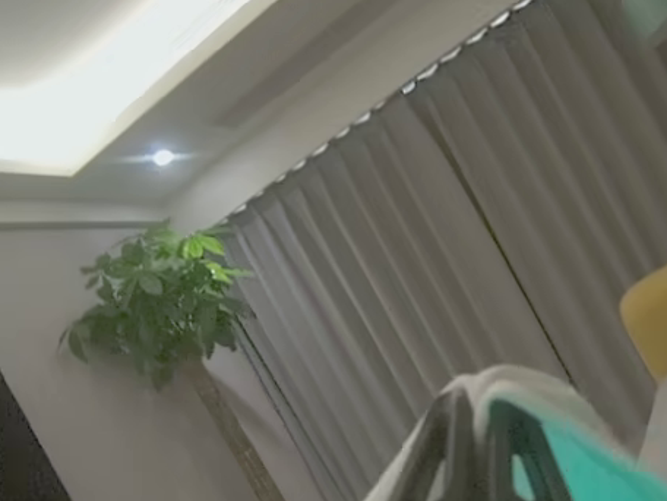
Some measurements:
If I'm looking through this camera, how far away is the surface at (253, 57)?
3.573 meters

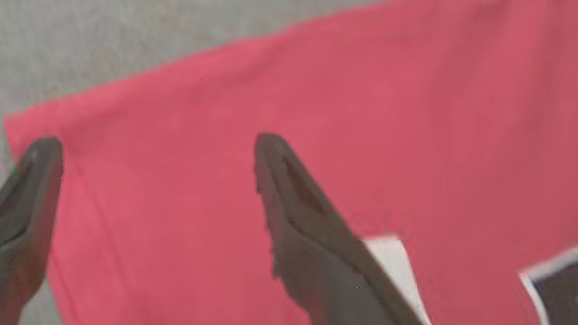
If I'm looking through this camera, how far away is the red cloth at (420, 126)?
0.196 meters

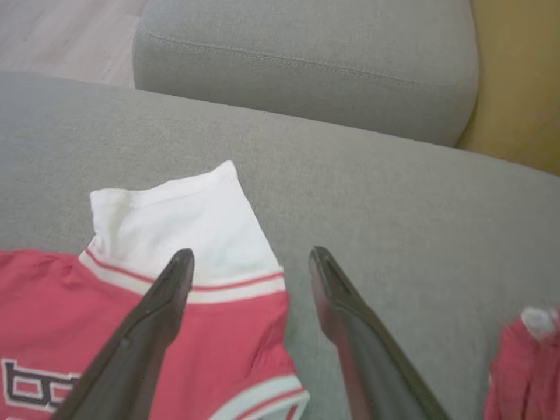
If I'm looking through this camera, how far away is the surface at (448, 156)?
0.306 meters

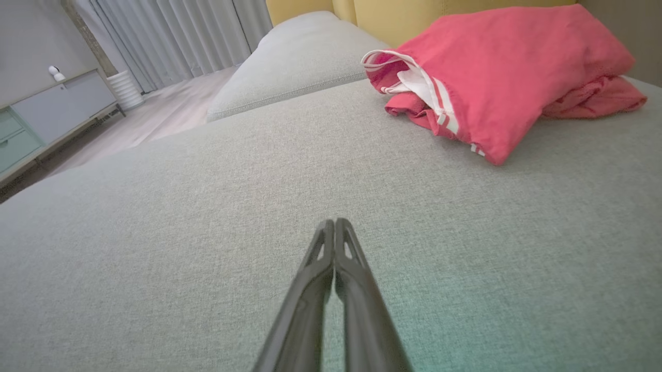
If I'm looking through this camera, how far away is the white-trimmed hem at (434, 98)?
0.206 meters

